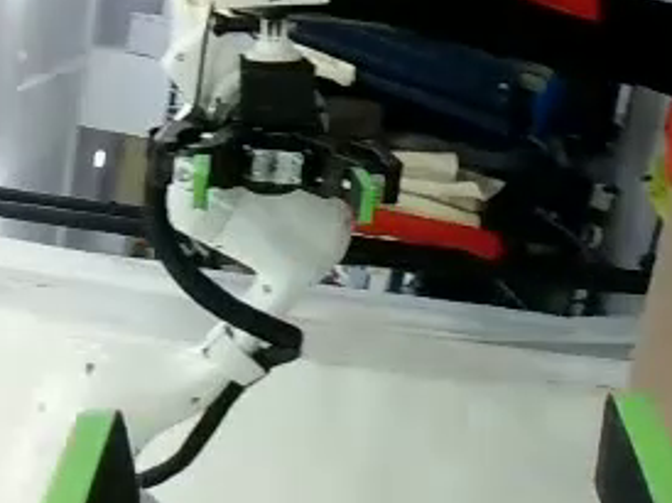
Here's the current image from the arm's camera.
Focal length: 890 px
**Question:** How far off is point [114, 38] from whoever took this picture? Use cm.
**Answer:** about 593.5 centimeters

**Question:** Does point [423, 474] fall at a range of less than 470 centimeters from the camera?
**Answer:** yes

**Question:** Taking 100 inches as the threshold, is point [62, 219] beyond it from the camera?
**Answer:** no

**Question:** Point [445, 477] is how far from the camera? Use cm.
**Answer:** about 198.8 centimeters

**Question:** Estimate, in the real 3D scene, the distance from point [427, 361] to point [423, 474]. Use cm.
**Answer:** about 26.0 centimeters

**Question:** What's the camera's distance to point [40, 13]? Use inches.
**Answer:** about 184.3 inches

